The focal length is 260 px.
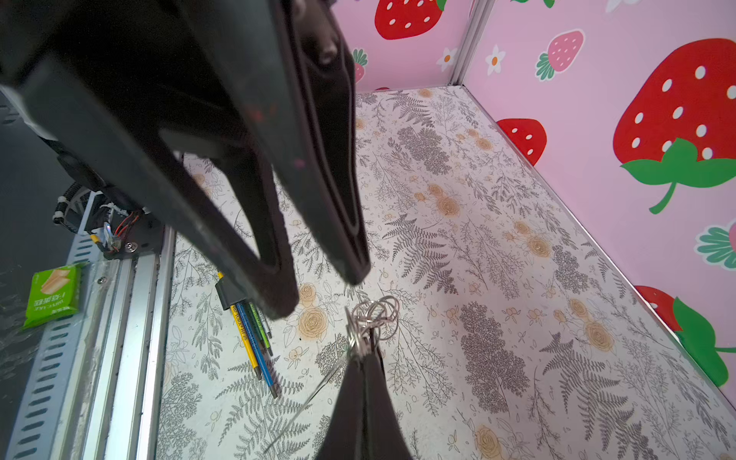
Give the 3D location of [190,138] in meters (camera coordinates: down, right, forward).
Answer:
(-0.025, -0.054, 0.080)

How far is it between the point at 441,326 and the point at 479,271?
116 mm

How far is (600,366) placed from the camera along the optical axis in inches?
14.43

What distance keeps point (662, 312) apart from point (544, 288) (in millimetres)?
214

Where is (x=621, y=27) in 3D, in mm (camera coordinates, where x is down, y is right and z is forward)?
(-303, 425, 424)

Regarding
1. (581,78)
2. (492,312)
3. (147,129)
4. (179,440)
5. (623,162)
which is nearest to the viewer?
(147,129)

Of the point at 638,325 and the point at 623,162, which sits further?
the point at 623,162

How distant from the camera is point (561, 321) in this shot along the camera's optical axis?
396mm

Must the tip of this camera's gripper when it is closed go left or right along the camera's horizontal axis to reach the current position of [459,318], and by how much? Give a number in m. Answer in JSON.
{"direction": "right", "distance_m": 0.144}

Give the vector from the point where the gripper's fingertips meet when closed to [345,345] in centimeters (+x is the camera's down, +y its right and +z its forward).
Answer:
(10.2, -2.3, 25.2)

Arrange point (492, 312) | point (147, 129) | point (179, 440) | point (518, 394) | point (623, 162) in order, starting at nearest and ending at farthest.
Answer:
point (147, 129), point (179, 440), point (518, 394), point (492, 312), point (623, 162)

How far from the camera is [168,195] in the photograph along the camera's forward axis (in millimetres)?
64

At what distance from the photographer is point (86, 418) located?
281mm

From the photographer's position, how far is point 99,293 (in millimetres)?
350

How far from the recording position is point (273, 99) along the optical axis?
0.054m

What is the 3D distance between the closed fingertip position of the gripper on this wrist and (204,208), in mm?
73

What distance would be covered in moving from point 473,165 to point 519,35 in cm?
30.6

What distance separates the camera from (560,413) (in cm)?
33.0

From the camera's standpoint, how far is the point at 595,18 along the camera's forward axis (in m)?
0.453

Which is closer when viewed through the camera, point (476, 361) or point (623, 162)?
point (476, 361)

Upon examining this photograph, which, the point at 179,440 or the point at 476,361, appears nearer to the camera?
the point at 179,440

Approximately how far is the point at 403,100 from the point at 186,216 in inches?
27.50

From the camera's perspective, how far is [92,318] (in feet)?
1.094

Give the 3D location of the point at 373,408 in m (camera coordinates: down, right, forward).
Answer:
(0.046, 0.003, 0.068)

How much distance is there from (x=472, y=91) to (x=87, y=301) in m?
0.922

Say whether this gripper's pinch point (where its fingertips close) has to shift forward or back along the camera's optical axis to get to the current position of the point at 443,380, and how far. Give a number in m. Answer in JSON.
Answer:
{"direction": "forward", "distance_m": 0.242}

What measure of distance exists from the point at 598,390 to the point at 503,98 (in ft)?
1.966
